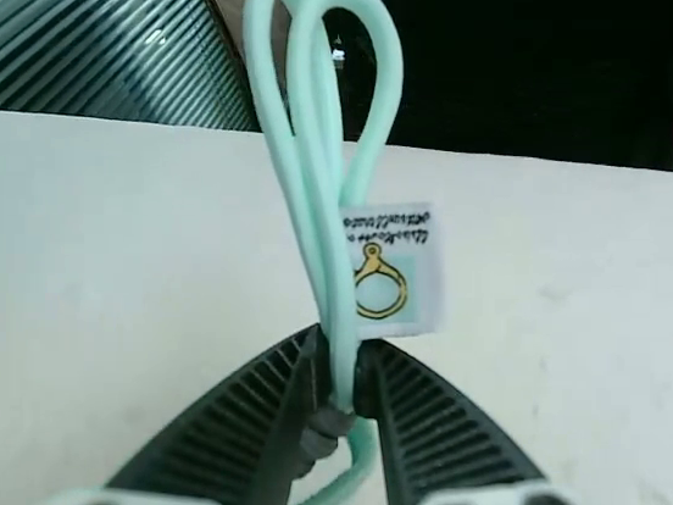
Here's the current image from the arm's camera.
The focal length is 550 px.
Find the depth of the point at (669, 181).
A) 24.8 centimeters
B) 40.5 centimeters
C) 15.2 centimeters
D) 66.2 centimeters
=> B
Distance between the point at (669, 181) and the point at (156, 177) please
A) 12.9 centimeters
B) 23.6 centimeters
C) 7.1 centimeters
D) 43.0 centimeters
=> D
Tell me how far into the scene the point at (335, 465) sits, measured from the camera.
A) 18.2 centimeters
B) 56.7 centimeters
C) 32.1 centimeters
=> C
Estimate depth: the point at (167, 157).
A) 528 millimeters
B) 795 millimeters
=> A
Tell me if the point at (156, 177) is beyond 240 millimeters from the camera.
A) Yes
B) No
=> A
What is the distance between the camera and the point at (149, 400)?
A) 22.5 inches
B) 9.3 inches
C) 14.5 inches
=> C
